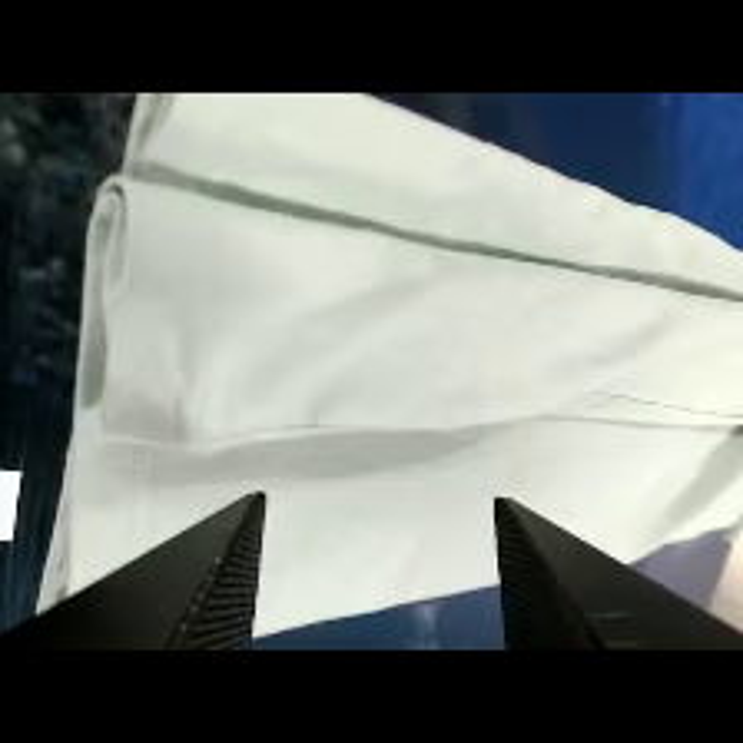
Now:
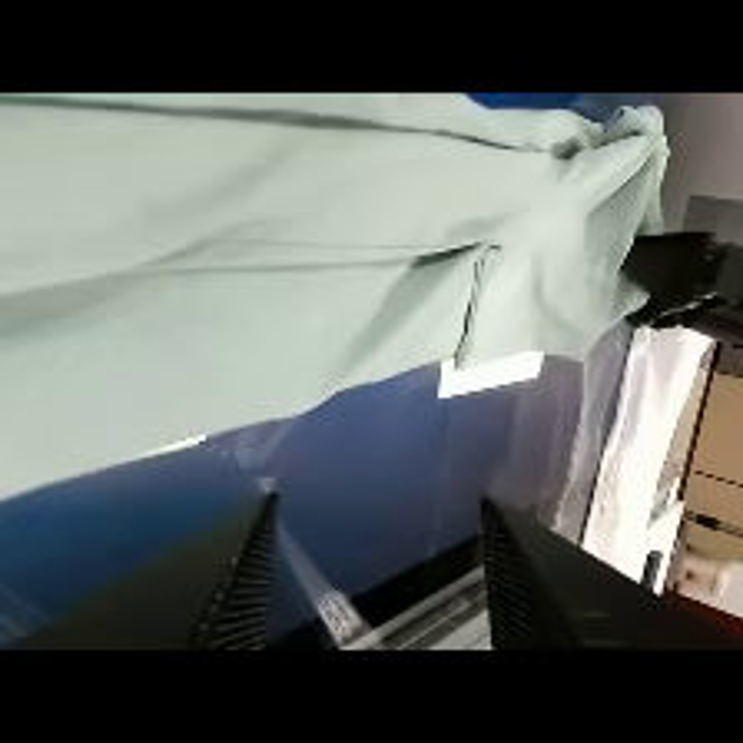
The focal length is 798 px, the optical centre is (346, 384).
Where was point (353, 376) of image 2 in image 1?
[667, 536]
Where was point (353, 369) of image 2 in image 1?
[669, 529]
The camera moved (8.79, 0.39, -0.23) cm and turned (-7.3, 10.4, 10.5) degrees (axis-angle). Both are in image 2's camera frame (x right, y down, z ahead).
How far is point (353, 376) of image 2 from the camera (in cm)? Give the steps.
Same point in image 1: (667, 536)
Lens distortion: small
Corrected for the turn = (667, 536) rotated by (7.3, -10.4, -10.5) degrees = (518, 383)
Disparity in x = 518 - 353 = 165 px
Pixels from centre = 518 - 346 = 172 px
Depth = (focal length * move right - pixels from centre * move ahead) / disparity = (798 * 8.79 - 172 * (-0.23)) / 165 = (7014.42 - (-39.56)) / 165 = 7053.98 / 165 = 42.8 cm
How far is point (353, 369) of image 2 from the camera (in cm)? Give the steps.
Same point in image 1: (669, 529)
Lens distortion: small
Corrected for the turn = (669, 529) rotated by (7.3, -10.4, -10.5) degrees = (519, 377)
Disparity in x = 519 - 353 = 166 px
Pixels from centre = 519 - 346 = 173 px
Depth = (focal length * move right - pixels from centre * move ahead) / disparity = (798 * 8.79 - 173 * (-0.23)) / 166 = (7014.42 - (-39.79)) / 166 = 7054.21 / 166 = 42.5 cm
